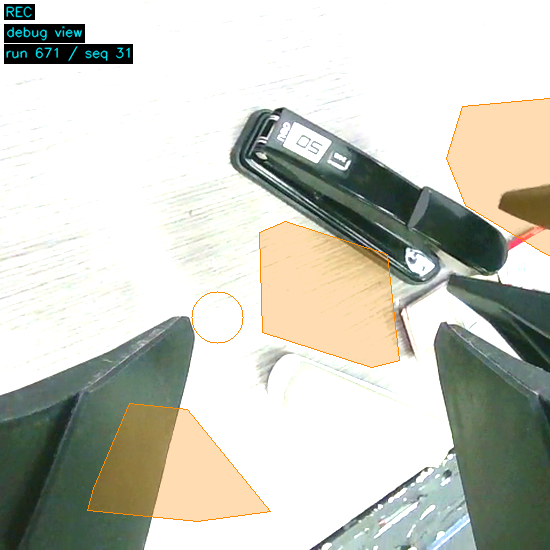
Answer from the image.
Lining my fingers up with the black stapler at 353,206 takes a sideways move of 2.0 centimetres right.
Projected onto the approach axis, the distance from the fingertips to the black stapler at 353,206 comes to 9.3 centimetres.
